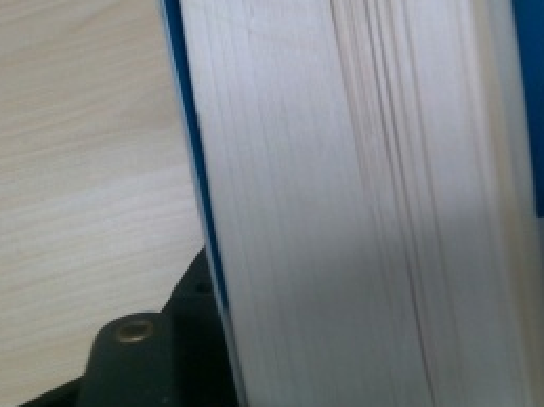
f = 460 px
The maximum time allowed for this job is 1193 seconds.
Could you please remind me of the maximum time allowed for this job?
1193 seconds
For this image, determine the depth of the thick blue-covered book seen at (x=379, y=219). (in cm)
6.5 centimeters.
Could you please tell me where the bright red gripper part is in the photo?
The gripper part at the lower left is actually black, not bright red.
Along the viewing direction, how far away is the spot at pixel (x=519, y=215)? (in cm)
6.3 centimeters.
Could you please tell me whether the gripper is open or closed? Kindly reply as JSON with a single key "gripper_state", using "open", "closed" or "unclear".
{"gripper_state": "unclear"}
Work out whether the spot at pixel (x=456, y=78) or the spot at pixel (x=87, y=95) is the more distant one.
The spot at pixel (x=87, y=95).
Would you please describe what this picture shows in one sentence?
A close-up, slightly blurry view shows the page edges of a thick book with a blue cover over a light wood-grain surface, with a black gripper part at the lower left.
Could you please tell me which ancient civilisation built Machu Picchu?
The Inca civilisation
